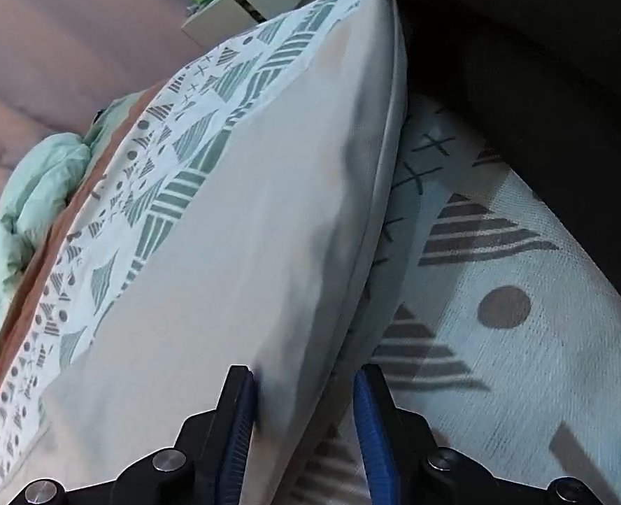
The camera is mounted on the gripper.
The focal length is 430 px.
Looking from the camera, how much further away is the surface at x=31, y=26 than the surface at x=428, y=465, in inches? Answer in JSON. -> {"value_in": 35.4}
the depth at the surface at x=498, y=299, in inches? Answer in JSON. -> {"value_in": 4.6}
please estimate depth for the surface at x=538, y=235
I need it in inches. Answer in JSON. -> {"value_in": 4.7}
